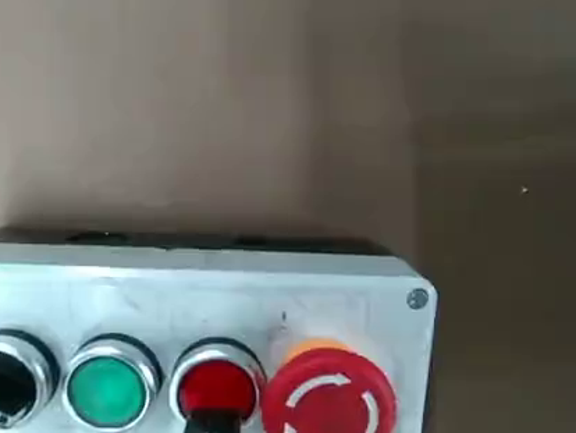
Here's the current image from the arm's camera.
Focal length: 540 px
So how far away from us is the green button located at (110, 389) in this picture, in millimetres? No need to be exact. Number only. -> 155
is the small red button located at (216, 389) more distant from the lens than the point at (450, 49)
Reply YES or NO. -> NO
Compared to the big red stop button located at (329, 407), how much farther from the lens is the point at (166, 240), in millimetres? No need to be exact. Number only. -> 67
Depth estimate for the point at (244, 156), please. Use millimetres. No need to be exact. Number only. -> 227
